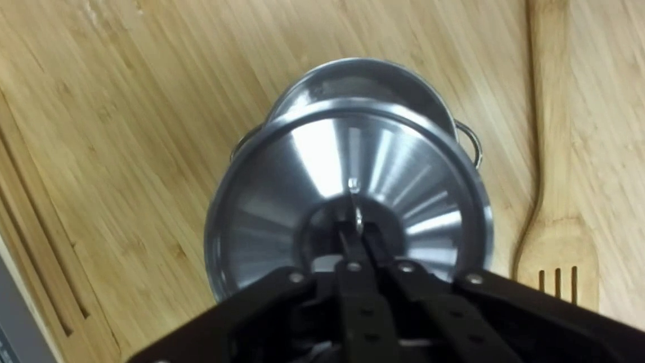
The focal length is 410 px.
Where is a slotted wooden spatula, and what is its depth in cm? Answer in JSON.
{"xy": [556, 259], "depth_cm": 30.5}
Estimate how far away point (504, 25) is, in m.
0.28
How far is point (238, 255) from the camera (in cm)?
17.3
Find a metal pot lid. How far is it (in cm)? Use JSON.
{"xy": [350, 149], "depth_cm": 16.6}
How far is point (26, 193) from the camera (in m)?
0.29
